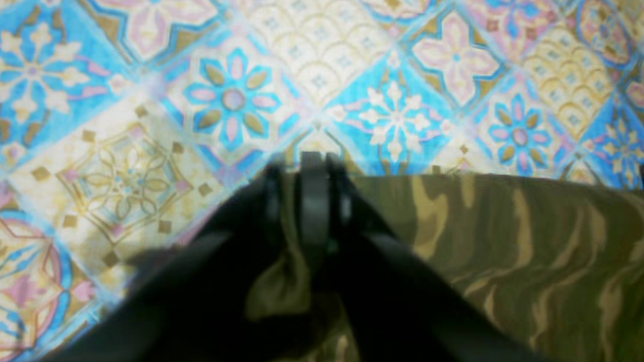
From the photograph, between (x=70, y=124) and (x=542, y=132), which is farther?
(x=542, y=132)

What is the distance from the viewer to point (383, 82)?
0.881 feet

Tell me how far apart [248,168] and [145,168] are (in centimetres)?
6.5

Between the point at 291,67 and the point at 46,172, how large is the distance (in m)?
0.174

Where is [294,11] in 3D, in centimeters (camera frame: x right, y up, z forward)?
(-2.2, 13.2, 26.0)

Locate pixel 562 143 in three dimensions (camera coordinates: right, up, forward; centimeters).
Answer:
(21.9, 3.4, 31.1)

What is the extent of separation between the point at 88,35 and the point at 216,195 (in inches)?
5.42

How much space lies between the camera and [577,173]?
0.307 meters

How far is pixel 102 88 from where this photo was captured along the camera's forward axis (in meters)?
0.207

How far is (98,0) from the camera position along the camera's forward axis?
22.0 centimetres

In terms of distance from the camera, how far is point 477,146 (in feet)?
0.922

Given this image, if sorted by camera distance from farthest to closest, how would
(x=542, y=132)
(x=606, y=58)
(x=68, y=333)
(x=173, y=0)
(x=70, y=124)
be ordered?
1. (x=606, y=58)
2. (x=542, y=132)
3. (x=173, y=0)
4. (x=70, y=124)
5. (x=68, y=333)

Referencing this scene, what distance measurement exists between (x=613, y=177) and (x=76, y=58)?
45.4 centimetres

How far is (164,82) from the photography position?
0.219 meters

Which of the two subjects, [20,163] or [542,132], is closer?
[20,163]

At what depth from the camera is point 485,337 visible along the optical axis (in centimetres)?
5.4

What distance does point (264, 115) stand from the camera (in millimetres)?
234

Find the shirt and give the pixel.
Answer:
(515,264)
